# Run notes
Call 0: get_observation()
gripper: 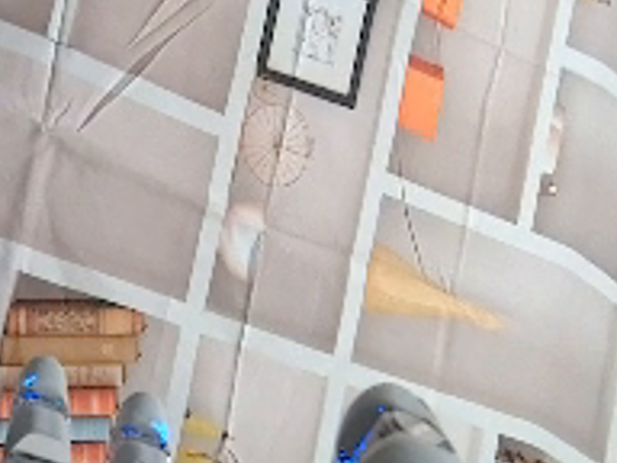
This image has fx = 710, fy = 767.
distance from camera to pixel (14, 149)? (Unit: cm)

Maybe 52.1 centimetres.

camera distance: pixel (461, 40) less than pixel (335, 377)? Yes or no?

no

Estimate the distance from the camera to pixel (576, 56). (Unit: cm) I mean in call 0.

83.4 centimetres or so.

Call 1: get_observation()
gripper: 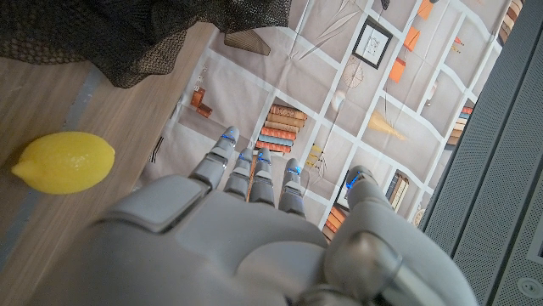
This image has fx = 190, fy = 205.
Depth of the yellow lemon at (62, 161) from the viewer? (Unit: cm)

The yellow lemon at (62, 161) sits about 18.0 centimetres away.

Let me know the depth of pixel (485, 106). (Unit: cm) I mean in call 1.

It's 127.8 centimetres away.

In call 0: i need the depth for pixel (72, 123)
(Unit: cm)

It's roughly 55.0 centimetres from the lens.

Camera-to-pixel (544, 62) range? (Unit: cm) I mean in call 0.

Around 81.1 centimetres.

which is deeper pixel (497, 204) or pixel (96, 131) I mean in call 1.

Pixel (497, 204) sits farther back.

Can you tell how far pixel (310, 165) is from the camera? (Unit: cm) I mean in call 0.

I'd estimate 65.7 centimetres.

